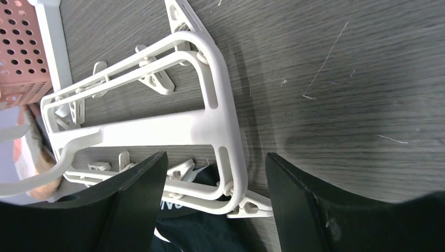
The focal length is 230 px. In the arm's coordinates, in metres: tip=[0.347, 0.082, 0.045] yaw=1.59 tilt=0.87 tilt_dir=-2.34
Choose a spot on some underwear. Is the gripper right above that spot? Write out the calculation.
Underwear: at (210, 233)
Going straight down, the gripper lands at: (221, 153)
Offset right in the picture ≈ -0.027 m
Offset up in the picture ≈ -0.096 m
Picture right, in the arm's axes = (cos(yaw), sin(yaw)) = (cos(1.59), sin(1.59)) = (-0.019, 1.000)
Picture up, in the arm's axes = (-sin(yaw), cos(yaw)) = (-1.000, -0.019)
Move = offset right * picture right + offset up * picture up = -0.027 * (-0.019, 1.000) + (-0.096) * (-1.000, -0.019) = (0.097, -0.025) m
Goal = tip + move = (0.347, 0.082) + (0.097, -0.025) = (0.444, 0.057) m
Distance to move = sqrt(0.097^2 + (-0.025)^2) = 0.100 m
Lined up (within 0.02 m)? 0.100 >= 0.02, so no
